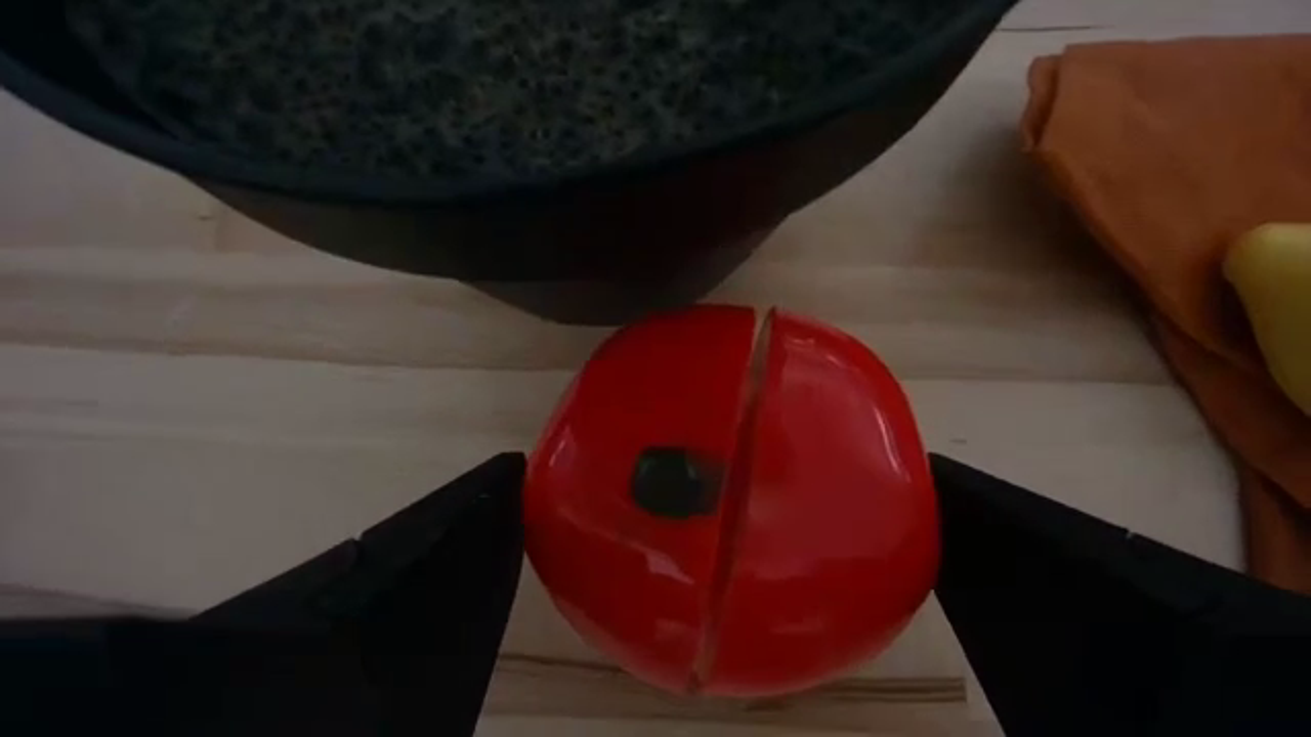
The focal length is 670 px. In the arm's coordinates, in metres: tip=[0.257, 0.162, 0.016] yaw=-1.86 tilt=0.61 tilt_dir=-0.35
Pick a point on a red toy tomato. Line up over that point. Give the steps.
Red toy tomato: at (732, 502)
Where the gripper would land: (720, 490)
Offset right in the image ≈ -0.001 m
Offset up in the image ≈ -0.003 m
Image right, in the arm's axes = (cos(yaw), sin(yaw)) = (cos(-1.86), sin(-1.86)) = (-0.285, -0.958)
Image up, in the arm's axes = (-sin(yaw), cos(yaw)) = (0.958, -0.285)
Move = offset right × image right + offset up × image up = -0.001 × (-0.285, -0.958) + (-0.003) × (0.958, -0.285) = (-0.003, 0.002) m
Goal = tip + move = (0.257, 0.162) + (-0.003, 0.002) = (0.254, 0.164) m
Distance to move = √((-0.003)² + 0.002²) = 0.004 m
Lined up before the move (within 0.02 m)? 0.004 < 0.02, so yes
